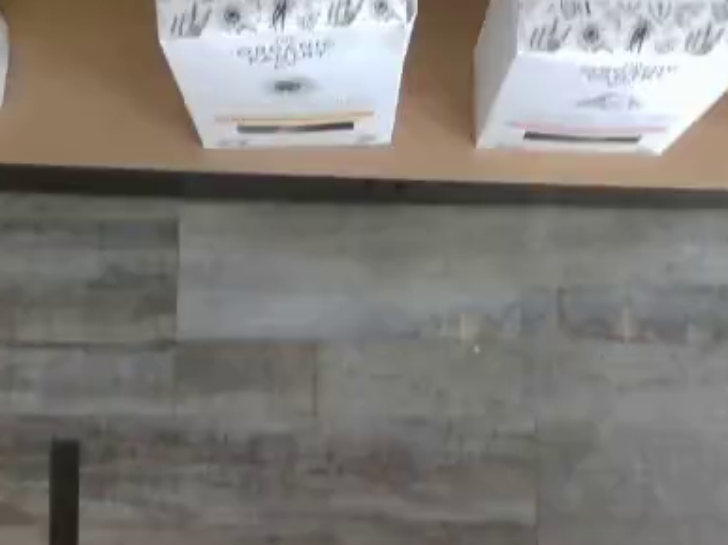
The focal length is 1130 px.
Depth reading at point x=200, y=252?
[A] 78.8 cm [B] 145.7 cm [C] 42.6 cm [D] 23.0 cm
-> [A] 78.8 cm
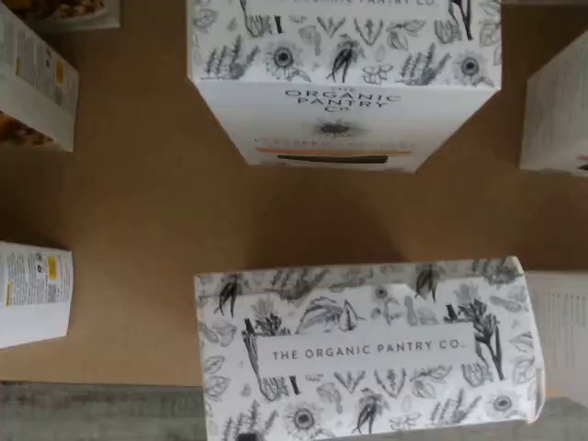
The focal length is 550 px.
Depth reading at point x=363, y=372?
[A] 19.6 cm [B] 9.5 cm
-> [A] 19.6 cm
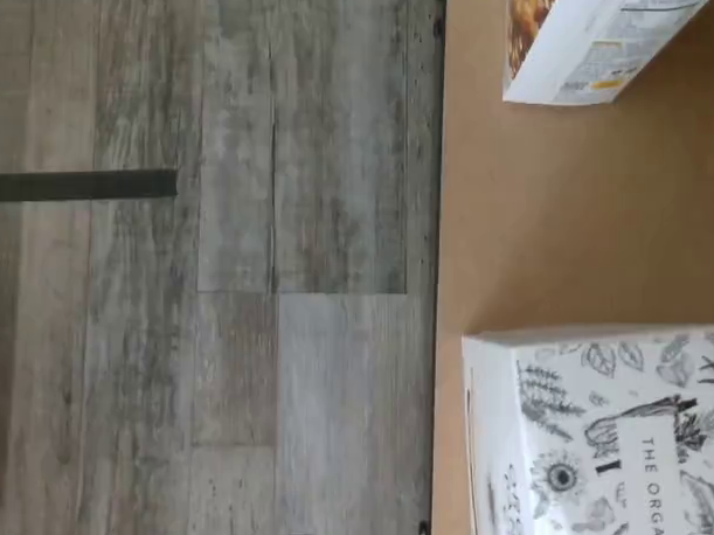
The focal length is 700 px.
Depth reading at point x=323, y=417?
[A] 68.0 cm [B] 44.7 cm [C] 103.5 cm [D] 29.3 cm
-> [B] 44.7 cm
